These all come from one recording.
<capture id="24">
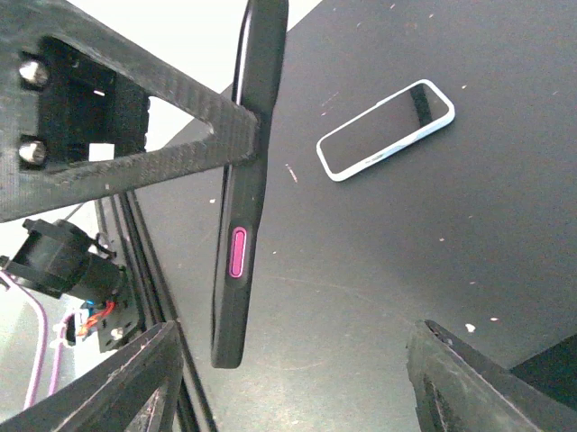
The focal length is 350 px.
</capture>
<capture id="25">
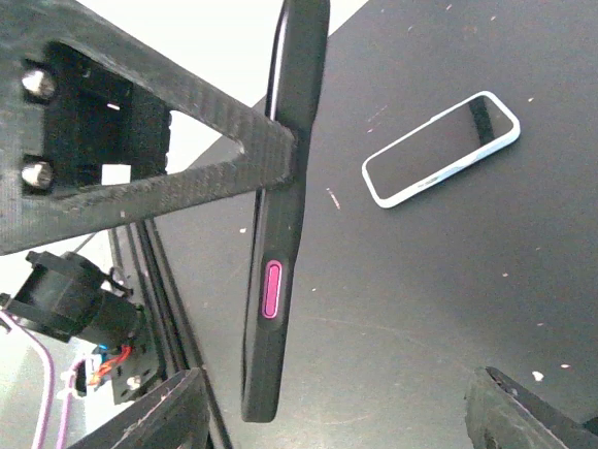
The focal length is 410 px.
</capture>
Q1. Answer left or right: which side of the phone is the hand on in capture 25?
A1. left

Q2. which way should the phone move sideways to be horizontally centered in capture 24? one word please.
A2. left

